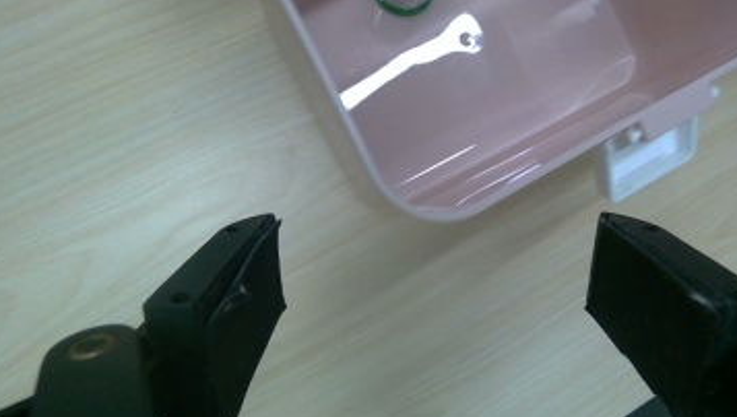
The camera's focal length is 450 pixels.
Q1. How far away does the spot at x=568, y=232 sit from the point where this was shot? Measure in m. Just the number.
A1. 0.283

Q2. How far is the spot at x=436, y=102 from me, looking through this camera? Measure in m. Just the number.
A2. 0.274

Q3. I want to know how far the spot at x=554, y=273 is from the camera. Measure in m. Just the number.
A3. 0.282

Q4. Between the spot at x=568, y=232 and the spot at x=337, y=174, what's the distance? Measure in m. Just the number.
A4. 0.153

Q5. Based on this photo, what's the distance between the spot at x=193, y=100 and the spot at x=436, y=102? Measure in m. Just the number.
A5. 0.141

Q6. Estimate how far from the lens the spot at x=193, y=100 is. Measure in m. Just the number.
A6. 0.258

